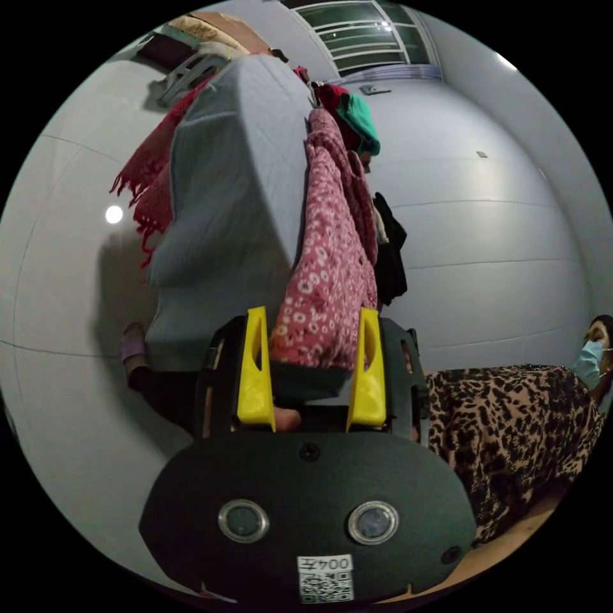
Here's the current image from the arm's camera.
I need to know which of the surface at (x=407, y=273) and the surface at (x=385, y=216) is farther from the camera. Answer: The surface at (x=407, y=273).
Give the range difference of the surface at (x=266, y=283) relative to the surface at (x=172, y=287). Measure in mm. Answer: -62mm.
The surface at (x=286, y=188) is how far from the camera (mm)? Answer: 229mm.
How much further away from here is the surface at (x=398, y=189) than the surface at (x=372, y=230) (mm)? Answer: 726mm.
